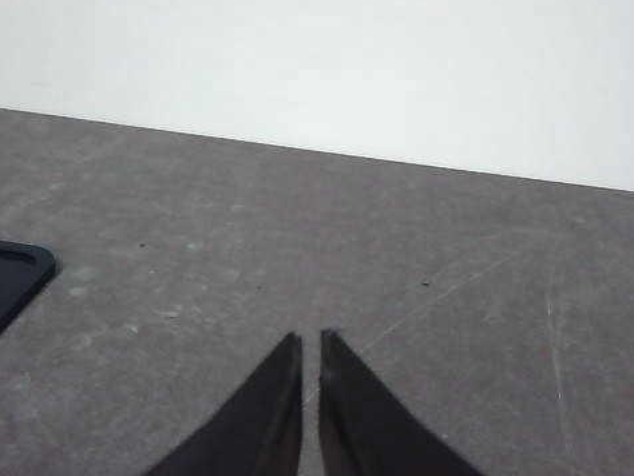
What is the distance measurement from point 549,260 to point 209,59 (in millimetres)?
434

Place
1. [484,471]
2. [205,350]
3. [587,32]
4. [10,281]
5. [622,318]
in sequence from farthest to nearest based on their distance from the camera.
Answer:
[587,32] > [622,318] > [10,281] > [205,350] > [484,471]

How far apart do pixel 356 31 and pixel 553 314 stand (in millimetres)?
384

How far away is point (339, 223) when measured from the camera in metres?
0.56

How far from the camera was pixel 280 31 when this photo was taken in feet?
2.23

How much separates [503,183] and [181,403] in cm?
49.9

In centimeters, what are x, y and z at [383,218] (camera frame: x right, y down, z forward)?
(6.4, -1.9, 58.0)

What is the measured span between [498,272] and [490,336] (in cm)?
10.0

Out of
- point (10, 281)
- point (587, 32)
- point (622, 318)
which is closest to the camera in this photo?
point (10, 281)

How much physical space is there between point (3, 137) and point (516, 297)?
552mm

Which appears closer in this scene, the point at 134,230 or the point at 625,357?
the point at 625,357

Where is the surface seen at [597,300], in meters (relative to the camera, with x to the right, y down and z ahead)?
(0.222, 0.049, 0.487)

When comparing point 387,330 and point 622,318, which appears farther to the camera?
point 622,318

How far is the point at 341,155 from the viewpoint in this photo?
2.399 ft

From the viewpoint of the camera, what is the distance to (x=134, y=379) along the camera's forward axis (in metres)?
0.34

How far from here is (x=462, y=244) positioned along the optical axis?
0.55m

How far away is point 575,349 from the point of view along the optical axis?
42.3 cm

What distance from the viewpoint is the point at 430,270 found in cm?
49.8

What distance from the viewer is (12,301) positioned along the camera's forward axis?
382 mm

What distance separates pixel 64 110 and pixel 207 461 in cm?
75.5

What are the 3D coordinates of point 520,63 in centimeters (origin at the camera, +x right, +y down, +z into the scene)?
(22.9, -19.6, 67.5)

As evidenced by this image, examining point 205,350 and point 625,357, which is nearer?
point 205,350

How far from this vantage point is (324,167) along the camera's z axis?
68.9 cm
